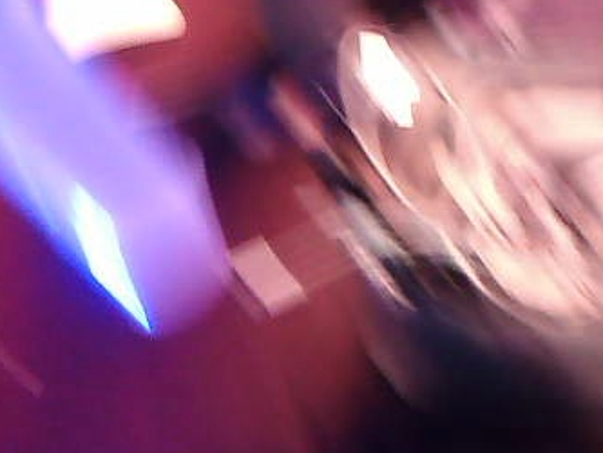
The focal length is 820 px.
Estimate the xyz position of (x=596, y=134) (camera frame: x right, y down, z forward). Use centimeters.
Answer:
(12.8, -4.0, 34.7)

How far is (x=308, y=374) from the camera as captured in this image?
37.7cm

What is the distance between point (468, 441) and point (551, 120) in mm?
146

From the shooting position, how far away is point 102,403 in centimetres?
38.7

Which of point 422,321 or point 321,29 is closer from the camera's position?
point 422,321

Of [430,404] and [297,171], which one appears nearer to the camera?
[430,404]

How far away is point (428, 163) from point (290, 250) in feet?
0.317

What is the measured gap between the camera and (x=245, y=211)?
17.58 inches

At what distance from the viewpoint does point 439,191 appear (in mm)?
354

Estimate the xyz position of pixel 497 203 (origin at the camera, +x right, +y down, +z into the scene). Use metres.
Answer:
(0.083, -0.010, 0.345)

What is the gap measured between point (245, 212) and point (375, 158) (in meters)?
0.125

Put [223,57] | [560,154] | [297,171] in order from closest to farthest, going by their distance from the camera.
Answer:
[560,154]
[297,171]
[223,57]

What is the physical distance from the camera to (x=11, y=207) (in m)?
0.477

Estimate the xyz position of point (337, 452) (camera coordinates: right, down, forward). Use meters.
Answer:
(0.015, 0.096, 0.351)

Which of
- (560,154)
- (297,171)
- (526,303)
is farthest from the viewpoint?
(297,171)

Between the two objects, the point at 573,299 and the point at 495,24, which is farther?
the point at 495,24

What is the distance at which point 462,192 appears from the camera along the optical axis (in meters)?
0.350

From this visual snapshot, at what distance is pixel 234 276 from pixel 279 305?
0.102 feet

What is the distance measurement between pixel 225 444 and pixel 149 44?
0.290 meters

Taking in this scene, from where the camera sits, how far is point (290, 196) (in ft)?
1.468

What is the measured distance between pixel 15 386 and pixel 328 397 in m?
0.147

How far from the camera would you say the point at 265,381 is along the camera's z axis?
37.8 centimetres

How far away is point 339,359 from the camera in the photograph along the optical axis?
379mm
